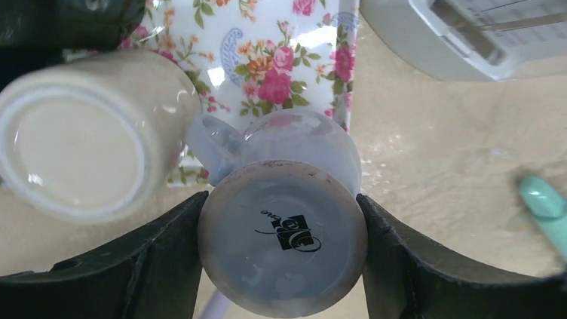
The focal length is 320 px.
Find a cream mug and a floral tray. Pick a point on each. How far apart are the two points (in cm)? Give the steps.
Cream mug: at (90, 118), depth ≈ 15.2 cm
Floral tray: at (249, 21), depth ≈ 22.2 cm
Gap in the image plane ≈ 9.7 cm
Depth gap = 22.2 - 15.2 = 7.0 cm
Straight-line distance = √(gap in the image plane² + depth gap²) = √(9.7² + 7.0²) = 12.0 cm
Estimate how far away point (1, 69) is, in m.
0.170
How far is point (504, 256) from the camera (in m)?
0.315
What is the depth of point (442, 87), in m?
0.252
